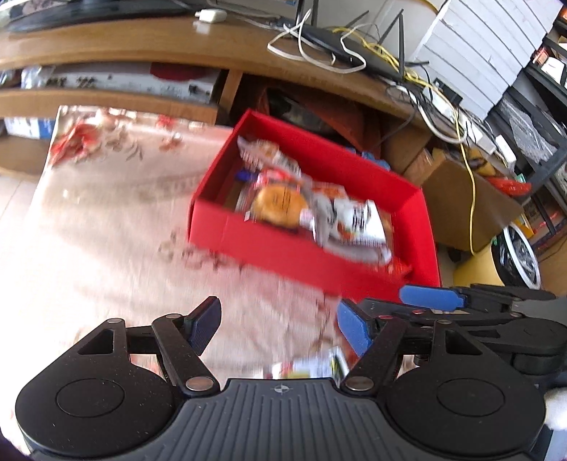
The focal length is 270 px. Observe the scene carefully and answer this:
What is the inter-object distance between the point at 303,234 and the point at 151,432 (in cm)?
22.7

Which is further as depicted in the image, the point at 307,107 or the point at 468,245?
the point at 468,245

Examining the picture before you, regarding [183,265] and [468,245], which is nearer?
[183,265]

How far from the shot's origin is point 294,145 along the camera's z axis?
1.199 feet

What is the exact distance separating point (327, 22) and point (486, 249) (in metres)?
0.82

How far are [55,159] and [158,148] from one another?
15.4cm

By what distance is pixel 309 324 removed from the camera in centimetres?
27.1

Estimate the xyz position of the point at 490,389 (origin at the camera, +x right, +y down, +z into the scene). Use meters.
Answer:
(0.051, 0.038, 0.043)

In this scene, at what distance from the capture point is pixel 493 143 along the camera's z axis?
57.4 centimetres

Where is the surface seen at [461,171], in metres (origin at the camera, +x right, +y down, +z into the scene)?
(0.369, -0.126, 0.468)

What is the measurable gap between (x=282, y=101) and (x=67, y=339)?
1.576 ft

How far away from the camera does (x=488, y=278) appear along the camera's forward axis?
66.9cm

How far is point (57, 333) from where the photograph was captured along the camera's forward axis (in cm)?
16.6

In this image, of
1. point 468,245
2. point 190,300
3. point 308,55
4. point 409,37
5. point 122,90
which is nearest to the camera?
point 190,300

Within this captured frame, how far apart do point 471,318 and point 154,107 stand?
0.42 metres

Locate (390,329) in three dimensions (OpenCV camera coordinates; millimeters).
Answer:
(39, 36, 89)

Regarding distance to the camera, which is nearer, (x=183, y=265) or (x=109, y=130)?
(x=183, y=265)

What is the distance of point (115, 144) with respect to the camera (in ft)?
1.02

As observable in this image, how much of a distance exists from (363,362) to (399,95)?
51.4cm

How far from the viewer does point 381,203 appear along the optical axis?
41.3cm

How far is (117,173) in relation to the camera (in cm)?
28.7

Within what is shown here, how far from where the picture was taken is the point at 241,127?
1.039ft

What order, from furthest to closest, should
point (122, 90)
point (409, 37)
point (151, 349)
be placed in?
point (409, 37), point (122, 90), point (151, 349)
